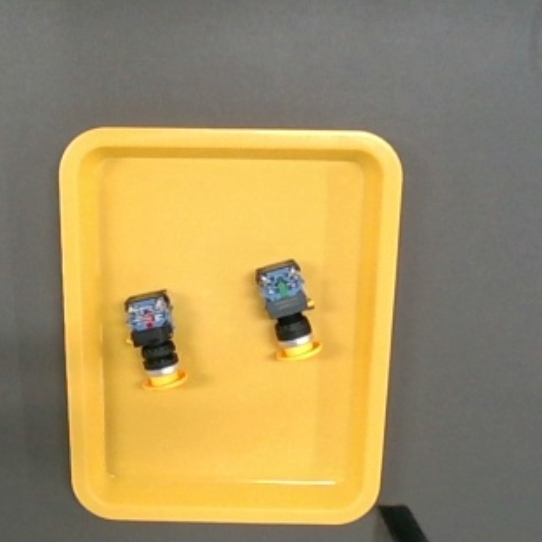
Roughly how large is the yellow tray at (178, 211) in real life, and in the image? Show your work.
Real span ~ 33.2 cm
Edges: (226, 520), (230, 130)
Span in the image = sqrt((230 - 226)**2 + (520 - 130)**2) = 390 px
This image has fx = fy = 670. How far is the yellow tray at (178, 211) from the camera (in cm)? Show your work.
Depth = focal length * real span / span in the image = 670 * 33.2 / 390 = 57.0 cm
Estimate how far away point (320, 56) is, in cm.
52.1
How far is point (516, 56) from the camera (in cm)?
51.7
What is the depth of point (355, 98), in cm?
52.8
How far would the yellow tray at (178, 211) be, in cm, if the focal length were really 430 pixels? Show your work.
Depth = focal length * real span / span in the image = 430 * 33.2 / 390 = 36.6 cm
